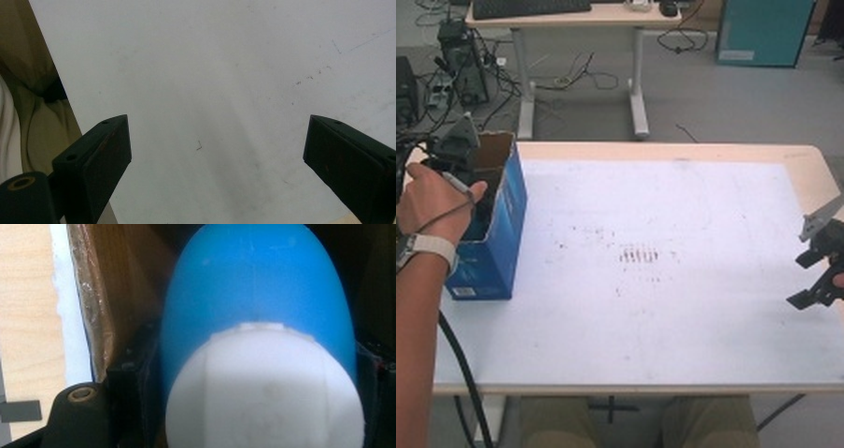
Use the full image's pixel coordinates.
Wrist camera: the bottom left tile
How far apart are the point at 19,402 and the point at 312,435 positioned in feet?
1.09

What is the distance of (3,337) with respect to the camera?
308mm

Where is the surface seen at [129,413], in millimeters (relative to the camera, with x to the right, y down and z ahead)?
(-17, 19, 73)

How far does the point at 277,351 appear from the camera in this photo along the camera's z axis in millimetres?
59

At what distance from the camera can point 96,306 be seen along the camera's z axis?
71mm

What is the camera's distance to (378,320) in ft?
0.29

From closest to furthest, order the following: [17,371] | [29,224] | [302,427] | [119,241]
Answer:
[302,427]
[119,241]
[29,224]
[17,371]

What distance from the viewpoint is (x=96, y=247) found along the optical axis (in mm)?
71

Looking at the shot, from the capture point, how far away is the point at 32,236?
28.6 cm

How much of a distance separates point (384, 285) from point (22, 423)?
13.62 inches

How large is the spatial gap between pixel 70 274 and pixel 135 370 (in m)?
0.23

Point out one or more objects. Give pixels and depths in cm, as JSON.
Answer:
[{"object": "white cap", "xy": [264, 402], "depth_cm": 5.5}, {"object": "blue bottle", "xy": [257, 300], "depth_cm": 6.9}]

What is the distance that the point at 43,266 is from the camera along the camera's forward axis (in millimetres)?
287

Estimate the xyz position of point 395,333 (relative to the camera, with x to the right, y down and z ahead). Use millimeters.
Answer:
(58, -1, 79)

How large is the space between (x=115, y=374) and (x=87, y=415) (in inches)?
0.43

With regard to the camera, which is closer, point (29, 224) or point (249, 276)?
point (249, 276)

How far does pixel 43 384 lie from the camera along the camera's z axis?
0.995ft

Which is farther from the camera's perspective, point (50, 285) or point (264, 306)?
point (50, 285)
